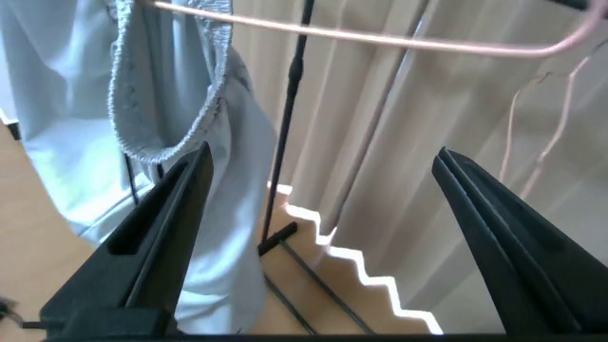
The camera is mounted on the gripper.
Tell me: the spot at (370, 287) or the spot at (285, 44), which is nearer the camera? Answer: The spot at (285, 44).
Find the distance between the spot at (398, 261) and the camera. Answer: 1146 millimeters.
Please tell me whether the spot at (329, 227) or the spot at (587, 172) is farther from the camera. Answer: The spot at (329, 227).
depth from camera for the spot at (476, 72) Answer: 666 millimeters.
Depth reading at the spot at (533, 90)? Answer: 618 millimeters.
